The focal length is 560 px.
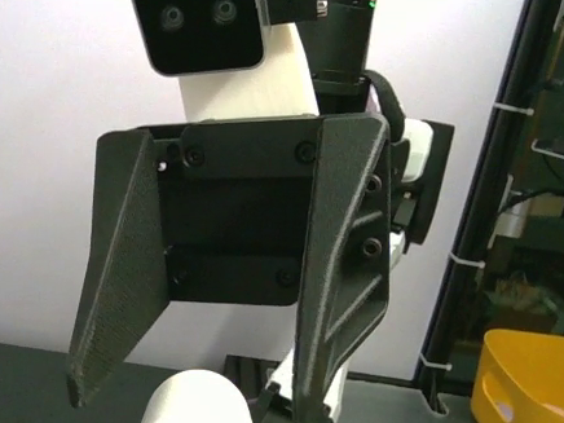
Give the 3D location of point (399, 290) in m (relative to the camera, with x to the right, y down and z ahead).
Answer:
(0.161, 0.112, 0.826)

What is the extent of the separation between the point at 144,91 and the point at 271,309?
1.181ft

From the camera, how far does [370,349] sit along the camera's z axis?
33.57 inches

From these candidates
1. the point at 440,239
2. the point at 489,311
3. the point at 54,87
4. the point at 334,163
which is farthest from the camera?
the point at 489,311

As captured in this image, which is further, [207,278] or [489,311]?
[489,311]

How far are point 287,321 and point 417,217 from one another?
33.2cm

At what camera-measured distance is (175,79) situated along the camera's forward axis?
71.5cm

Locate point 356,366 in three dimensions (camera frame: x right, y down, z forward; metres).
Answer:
(0.107, 0.232, 0.862)

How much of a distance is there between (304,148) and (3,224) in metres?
0.697

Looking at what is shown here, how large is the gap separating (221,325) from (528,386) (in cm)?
43.4

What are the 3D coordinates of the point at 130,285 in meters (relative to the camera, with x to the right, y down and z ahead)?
(-0.046, 0.022, 0.166)

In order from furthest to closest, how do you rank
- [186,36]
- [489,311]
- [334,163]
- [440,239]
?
[489,311], [440,239], [186,36], [334,163]

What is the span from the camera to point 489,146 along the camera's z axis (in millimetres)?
758

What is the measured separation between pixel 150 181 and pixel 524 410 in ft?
2.080

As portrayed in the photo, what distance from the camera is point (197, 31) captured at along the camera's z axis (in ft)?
0.616

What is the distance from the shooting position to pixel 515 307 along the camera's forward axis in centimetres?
276.0

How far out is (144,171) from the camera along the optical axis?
0.594 ft

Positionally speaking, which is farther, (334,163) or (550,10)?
(550,10)

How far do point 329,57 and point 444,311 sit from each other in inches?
24.92

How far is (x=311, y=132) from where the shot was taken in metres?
0.175

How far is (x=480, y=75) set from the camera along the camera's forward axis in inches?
29.52

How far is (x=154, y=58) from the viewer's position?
195mm
